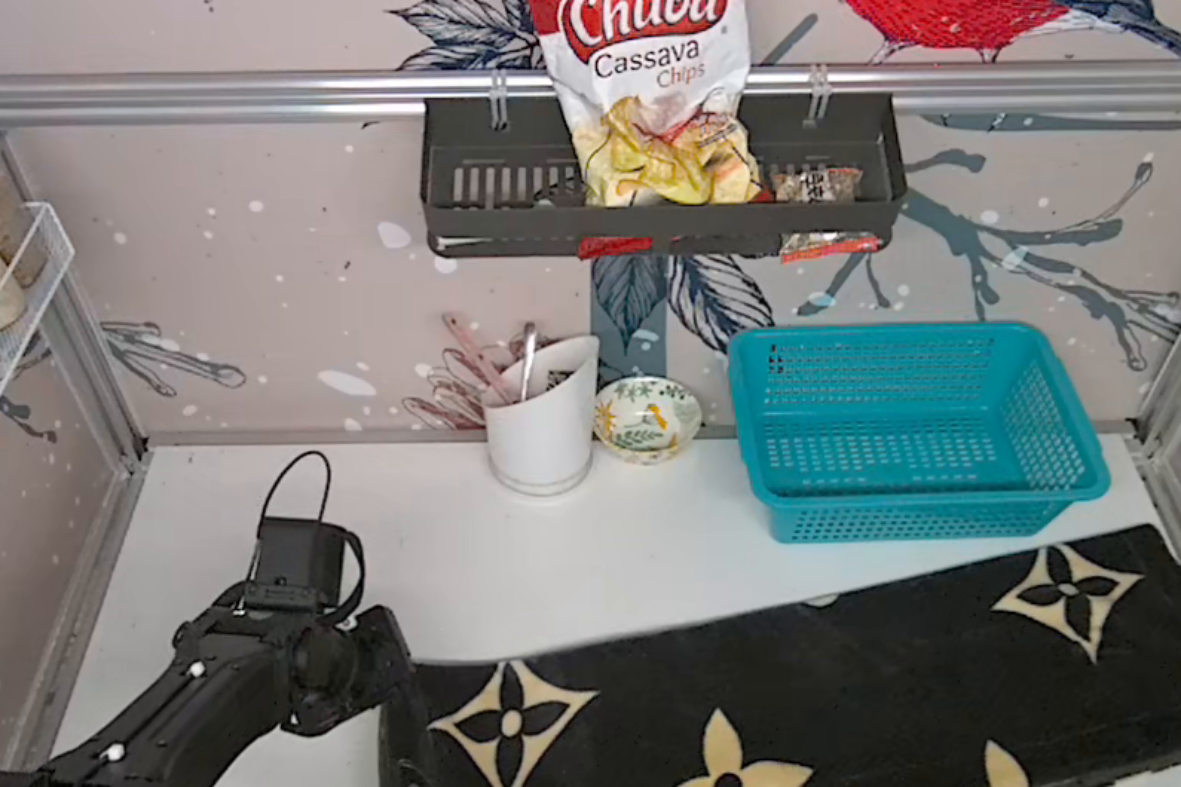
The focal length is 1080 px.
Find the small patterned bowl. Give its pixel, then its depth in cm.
(641, 419), 123.5 cm
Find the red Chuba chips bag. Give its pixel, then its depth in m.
(639, 17), 0.811 m
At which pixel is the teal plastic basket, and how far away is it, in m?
(893, 429), 1.243 m
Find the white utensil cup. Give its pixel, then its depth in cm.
(541, 418), 109.4 cm
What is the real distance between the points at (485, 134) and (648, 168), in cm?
15.3
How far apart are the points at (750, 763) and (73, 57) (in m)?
0.85
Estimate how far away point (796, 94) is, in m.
0.94
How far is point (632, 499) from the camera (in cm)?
118.2
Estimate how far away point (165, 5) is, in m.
0.92
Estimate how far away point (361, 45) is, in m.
0.95
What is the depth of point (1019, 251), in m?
1.14
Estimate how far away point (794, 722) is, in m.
0.97
